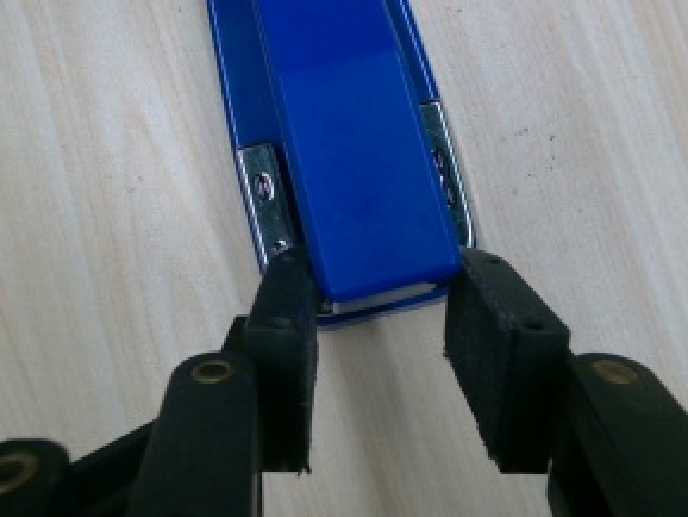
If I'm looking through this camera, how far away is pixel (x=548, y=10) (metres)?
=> 0.15 m.
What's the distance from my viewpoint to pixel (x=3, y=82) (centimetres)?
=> 15 cm.
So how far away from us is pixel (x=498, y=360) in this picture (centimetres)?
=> 8 cm.
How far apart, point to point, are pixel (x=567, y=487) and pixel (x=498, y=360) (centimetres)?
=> 2 cm.
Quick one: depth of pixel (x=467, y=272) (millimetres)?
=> 88 mm.
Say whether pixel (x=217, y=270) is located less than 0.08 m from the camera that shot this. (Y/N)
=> N.
